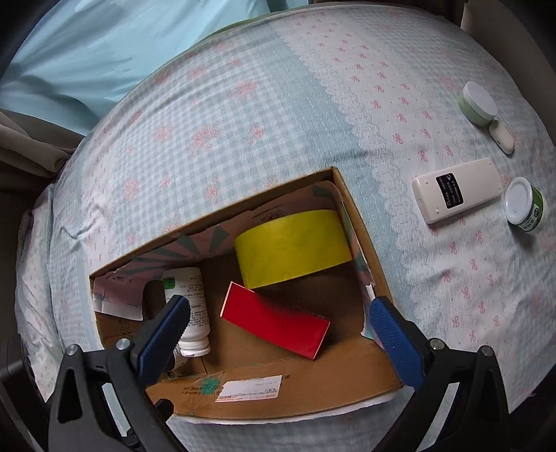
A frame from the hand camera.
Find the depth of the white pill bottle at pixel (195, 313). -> 0.215 metres.
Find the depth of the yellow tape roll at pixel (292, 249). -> 0.144 metres.
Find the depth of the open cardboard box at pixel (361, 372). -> 0.123 metres.
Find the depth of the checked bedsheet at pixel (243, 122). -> 0.276 metres.
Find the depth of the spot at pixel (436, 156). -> 0.201 metres.
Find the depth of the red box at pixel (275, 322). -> 0.190 metres.
